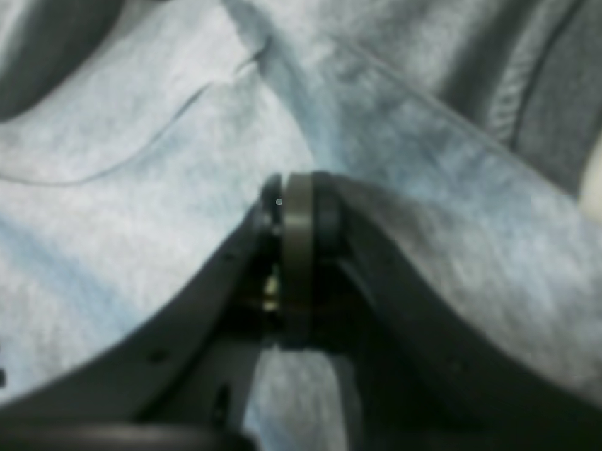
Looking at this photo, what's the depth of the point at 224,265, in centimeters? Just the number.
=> 8.3
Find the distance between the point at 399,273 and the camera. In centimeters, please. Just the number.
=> 7.9
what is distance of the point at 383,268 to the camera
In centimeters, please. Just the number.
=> 7.9
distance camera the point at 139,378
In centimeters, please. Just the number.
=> 5.4
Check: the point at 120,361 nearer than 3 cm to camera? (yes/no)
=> no
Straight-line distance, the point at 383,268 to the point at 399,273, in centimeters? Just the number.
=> 0.3
